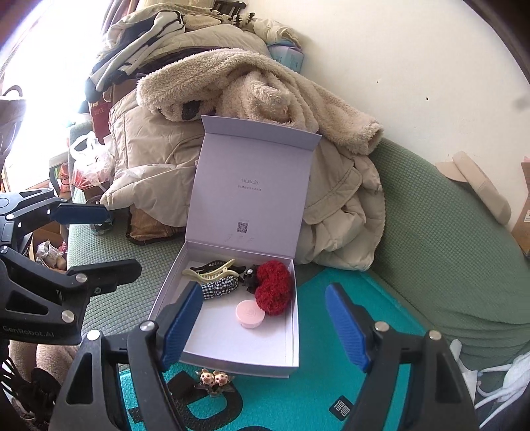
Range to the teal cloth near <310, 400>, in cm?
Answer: 23.1 centimeters
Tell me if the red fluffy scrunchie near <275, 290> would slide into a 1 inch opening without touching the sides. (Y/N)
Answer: N
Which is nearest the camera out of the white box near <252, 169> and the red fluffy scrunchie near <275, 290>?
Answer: the red fluffy scrunchie
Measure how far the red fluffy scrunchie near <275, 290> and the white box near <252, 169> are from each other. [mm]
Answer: 229 millimeters
